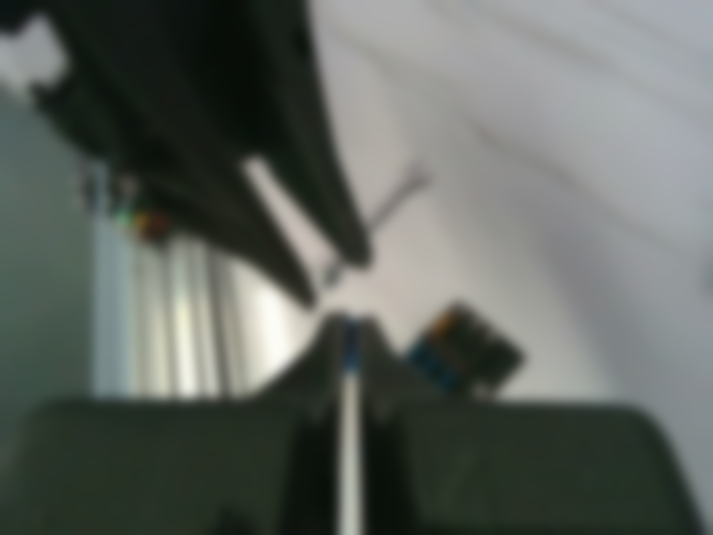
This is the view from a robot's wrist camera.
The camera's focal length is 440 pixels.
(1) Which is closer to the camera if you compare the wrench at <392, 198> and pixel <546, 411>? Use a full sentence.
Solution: In this photo, of the wrench at <392, 198> and pixel <546, 411>, the one closer to the camera is pixel <546, 411>.
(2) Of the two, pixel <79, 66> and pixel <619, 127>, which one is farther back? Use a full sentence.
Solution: Ranking pixel <79, 66> and pixel <619, 127> by depth, the farther comes out as pixel <619, 127>.
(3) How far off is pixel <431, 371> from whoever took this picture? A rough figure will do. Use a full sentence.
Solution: The depth of pixel <431, 371> is 13 inches.
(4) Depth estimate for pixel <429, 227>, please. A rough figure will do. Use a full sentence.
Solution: Pixel <429, 227> is at a depth of 16 inches.
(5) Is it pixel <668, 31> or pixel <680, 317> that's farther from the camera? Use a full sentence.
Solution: For pixel <668, 31> versus pixel <680, 317>, the deeper object is pixel <668, 31>.
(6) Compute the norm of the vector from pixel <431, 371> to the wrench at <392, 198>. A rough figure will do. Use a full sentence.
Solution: The distance separating pixel <431, 371> and the wrench at <392, 198> is roughly 7 inches.
